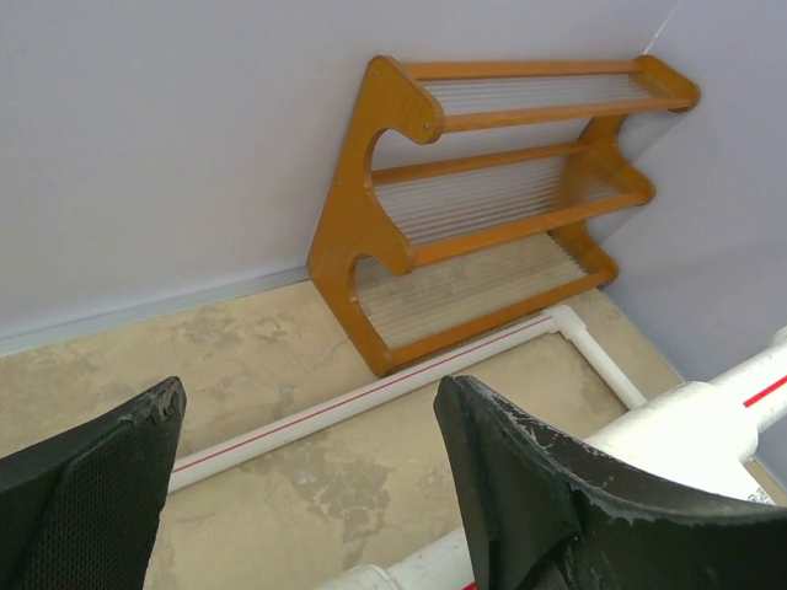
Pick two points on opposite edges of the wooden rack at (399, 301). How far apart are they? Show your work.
True size ≈ 33.2 cm
Edges: (502, 61), (503, 323)
Apparent size = √((503 - 502)² + (323 - 61)²) = 262 px
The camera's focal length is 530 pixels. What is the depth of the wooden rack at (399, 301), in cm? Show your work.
Distance from the camera = focal length × true size / apparent size = 530 × 33.2 / 262 = 67.2 cm
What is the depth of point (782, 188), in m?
0.652
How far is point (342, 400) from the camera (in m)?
0.582
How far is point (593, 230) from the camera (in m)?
0.888
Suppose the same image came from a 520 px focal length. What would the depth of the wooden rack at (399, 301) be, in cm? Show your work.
Distance from the camera = focal length × true size / apparent size = 520 × 33.2 / 262 = 65.9 cm
